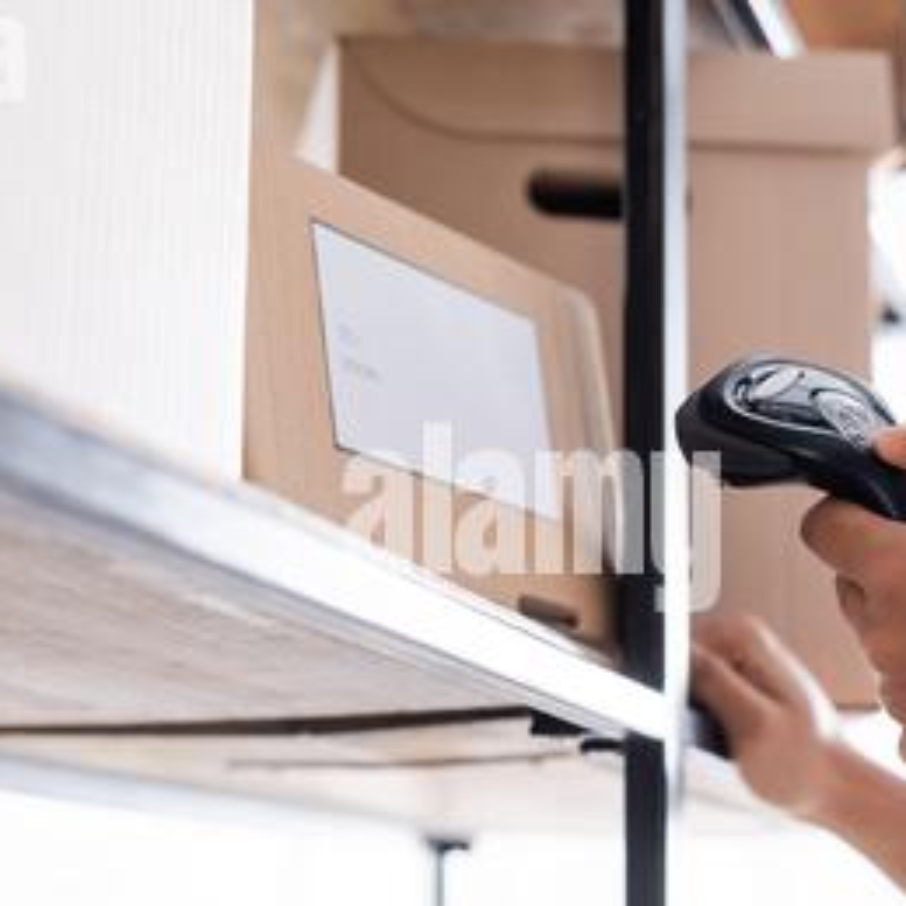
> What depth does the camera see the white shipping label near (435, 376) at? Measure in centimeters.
approx. 124.9cm
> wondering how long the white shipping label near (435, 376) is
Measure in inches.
approx. 6.2in
